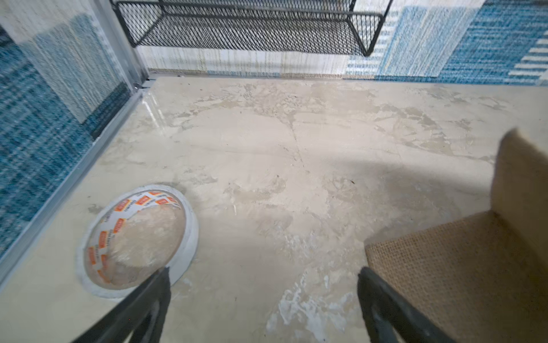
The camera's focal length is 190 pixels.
Input: Report the depth value at the surface at <350, 291>. Write numbers in words.
Output: six inches
Input: Would you say the surface at <308, 263> lies more than 2.7 inches from where the camera is? (Y/N)
Output: Y
Input: How far does the camera sit from the surface at <429, 186>? Write numbers in words.
Output: nine inches
Input: Is the surface at <455, 29> nearer the camera than the surface at <160, 219> is? (Y/N)
Output: N
Input: How far from the camera would you say the surface at <420, 200> is? Write numbers in words.
Output: eight inches
Input: Say the depth of the surface at <364, 177>. Write numbers in words.
Output: nine inches
